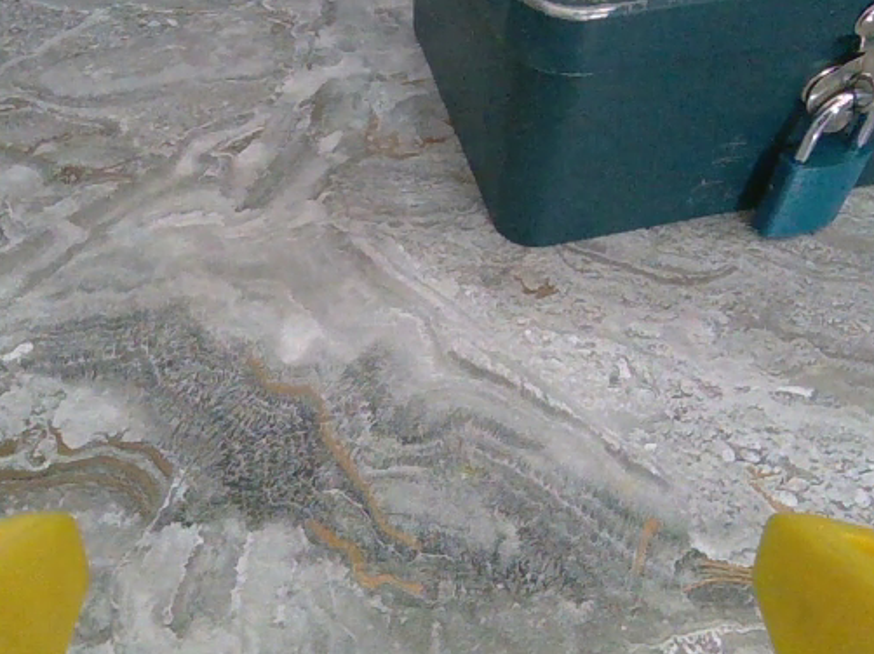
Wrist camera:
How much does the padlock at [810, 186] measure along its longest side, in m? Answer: about 0.047m
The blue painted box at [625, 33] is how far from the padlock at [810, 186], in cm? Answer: about 7.9cm
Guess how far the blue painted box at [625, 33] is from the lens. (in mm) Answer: about 139mm
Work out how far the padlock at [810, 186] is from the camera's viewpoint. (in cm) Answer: about 18.0cm
